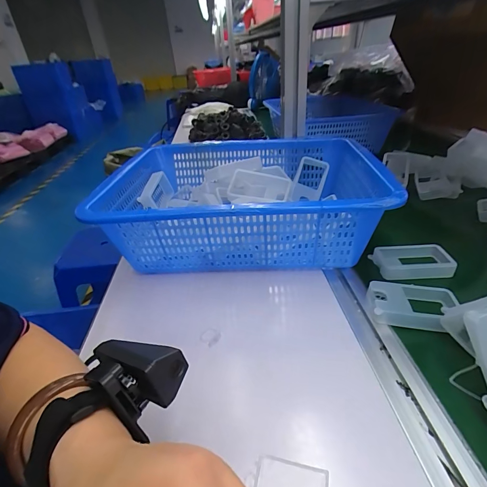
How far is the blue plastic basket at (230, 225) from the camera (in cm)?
48.9
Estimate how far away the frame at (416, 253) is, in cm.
42.2
